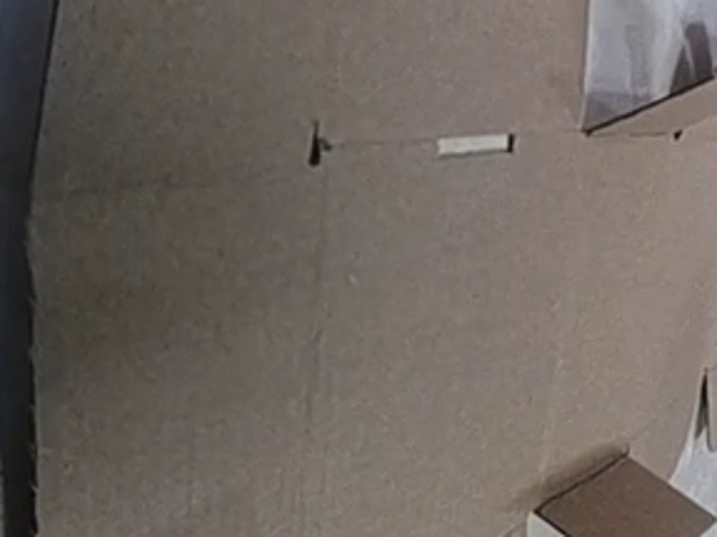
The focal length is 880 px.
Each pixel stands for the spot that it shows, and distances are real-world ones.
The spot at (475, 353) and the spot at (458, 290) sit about 2.0 cm from each other.
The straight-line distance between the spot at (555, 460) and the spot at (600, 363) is 3.3 cm.
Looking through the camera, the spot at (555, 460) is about 25.1 cm away.
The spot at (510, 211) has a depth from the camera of 20.0 cm.
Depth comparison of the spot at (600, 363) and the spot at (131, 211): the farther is the spot at (600, 363).
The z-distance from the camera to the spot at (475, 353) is 20.1 cm.
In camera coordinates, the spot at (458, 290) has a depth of 18.9 cm.
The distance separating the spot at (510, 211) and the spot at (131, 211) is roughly 10.7 cm.
